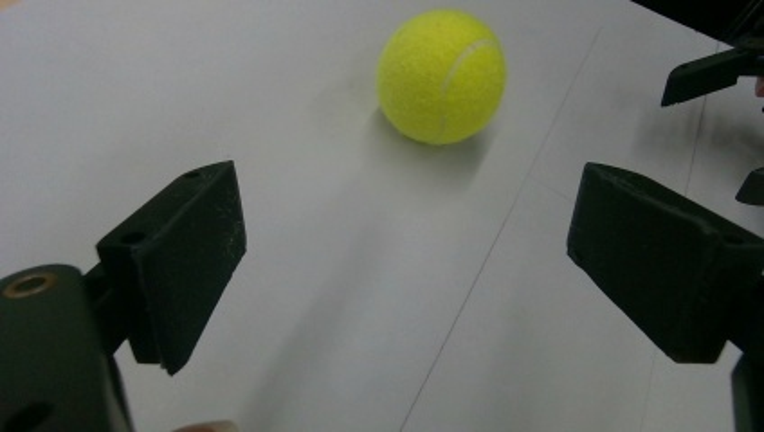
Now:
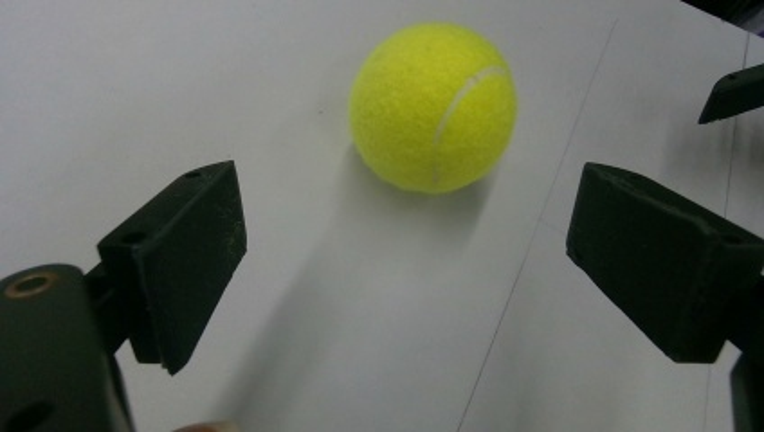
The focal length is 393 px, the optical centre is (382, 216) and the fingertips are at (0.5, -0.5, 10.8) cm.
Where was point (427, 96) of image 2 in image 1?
[436, 57]
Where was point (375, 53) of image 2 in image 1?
[399, 30]
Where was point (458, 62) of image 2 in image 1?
[460, 34]
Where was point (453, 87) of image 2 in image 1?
[456, 51]
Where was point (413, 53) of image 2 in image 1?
[427, 28]
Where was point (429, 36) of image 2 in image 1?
[439, 17]
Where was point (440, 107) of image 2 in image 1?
[446, 66]
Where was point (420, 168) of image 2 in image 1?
[431, 115]
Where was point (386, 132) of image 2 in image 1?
[405, 86]
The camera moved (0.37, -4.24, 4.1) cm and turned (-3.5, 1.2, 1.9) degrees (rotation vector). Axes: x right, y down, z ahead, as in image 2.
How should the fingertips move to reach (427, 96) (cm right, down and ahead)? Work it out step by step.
In image 1: (436, 57)
Lens distortion: small
Without the rotation = (436, 57) rotated by (3.5, -1.2, -1.9) degrees = (423, 27)
Shift in y = 27 - 96 = -69 px
Pixels from centre = 27 - 216 = -189 px
Depth = (focal length · move down - pixels from centre · move ahead) / shift = (393 · (-4.24) - (-189) · 4.1) / (-69) = (-1666.32 - (-774.9)) / (-69) = -891.42 / (-69) = 12.9 cm
Right of the camera = (x - centre x) · depth / focal length = (427 - 382) · 12.9 / 393 = 1.5 cm
Down from the camera = (y - centre y) · depth / focal length = (96 - 216) · 12.9 / 393 = -3.9 cm
Offset = (right, down, depth) - fingertips = (1.5, -3.9, 12.9) - (0.5, -0.5, 10.8) = (1.0, -3.4, 2.1) cm
Between the fingers? no
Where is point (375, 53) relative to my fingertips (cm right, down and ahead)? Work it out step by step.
In image 1: (399, 30)
Lens distortion: small
Without the rotation = (399, 30) rotated by (3.5, -1.2, -1.9) degrees = (384, -1)
Shift in y = -1 - 53 = -54 px
Pixels from centre = -1 - 216 = -217 px
Depth = (focal length · move down - pixels from centre · move ahead) / shift = (393 · (-4.24) - (-217) · 4.1) / (-54) = (-1666.32 - (-889.7)) / (-54) = -776.62 / (-54) = 14.4 cm
Right of the camera = (x - centre x) · depth / focal length = (375 - 382) · 14.4 / 393 = -0.3 cm
Down from the camera = (y - centre y) · depth / focal length = (53 - 216) · 14.4 / 393 = -6.0 cm
Offset = (right, down, depth) - fingertips = (-0.3, -6.0, 14.4) - (0.5, -0.5, 10.8) = (-0.8, -5.5, 3.6) cm
Between the fingers? no
